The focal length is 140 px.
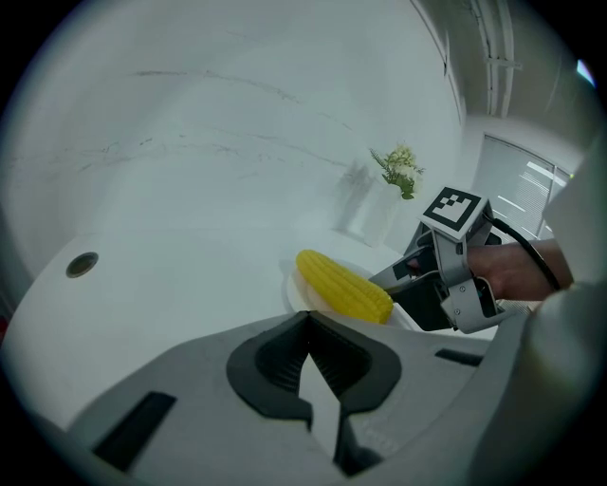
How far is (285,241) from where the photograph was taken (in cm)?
33.3

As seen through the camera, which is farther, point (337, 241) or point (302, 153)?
point (337, 241)

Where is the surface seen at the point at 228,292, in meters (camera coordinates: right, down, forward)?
(-0.100, 0.065, 0.166)

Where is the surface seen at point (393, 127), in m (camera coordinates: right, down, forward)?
(0.346, -0.454, 0.421)

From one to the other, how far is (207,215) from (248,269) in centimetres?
17.1

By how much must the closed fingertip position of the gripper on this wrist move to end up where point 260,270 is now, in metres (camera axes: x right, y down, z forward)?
(-0.081, -0.009, 0.114)

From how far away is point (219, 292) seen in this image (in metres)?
0.162

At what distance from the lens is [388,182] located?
1.345 feet

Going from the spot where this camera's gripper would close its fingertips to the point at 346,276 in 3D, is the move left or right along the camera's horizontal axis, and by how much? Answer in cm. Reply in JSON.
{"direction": "right", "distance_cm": 4.4}

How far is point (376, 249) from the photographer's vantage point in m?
0.448

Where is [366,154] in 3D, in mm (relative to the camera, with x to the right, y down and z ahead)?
(210, -303, 424)

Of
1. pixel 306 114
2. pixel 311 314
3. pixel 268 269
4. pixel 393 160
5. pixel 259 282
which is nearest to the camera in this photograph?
pixel 311 314

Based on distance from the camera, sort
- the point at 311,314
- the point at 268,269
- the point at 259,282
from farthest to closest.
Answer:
1. the point at 268,269
2. the point at 259,282
3. the point at 311,314

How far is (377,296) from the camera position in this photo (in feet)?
0.477

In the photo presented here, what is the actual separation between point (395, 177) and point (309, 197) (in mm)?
273

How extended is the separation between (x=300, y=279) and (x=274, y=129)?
31.5cm

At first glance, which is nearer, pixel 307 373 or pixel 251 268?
pixel 307 373

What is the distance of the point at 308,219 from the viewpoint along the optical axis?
0.434 metres

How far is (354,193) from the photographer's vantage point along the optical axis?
483 mm

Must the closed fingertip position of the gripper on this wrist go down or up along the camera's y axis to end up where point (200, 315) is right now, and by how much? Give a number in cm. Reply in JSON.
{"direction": "down", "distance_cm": 2.7}

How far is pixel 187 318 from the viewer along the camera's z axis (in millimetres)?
117

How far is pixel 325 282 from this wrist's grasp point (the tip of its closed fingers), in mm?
72

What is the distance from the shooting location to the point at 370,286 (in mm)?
156

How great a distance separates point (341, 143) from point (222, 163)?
0.323 meters

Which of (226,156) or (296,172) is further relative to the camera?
(296,172)

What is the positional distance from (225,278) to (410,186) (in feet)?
1.692

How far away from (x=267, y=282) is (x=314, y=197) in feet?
0.947
